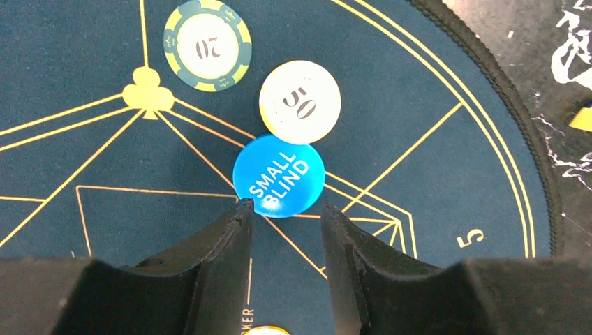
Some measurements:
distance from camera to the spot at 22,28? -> roughly 0.133 metres
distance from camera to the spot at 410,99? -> roughly 0.156 metres
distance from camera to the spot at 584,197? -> roughly 0.194 metres
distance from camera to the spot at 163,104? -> roughly 0.150 metres
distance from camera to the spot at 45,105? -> roughly 0.147 metres
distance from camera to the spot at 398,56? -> roughly 0.147 metres
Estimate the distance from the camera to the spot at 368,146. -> roughly 0.165 metres
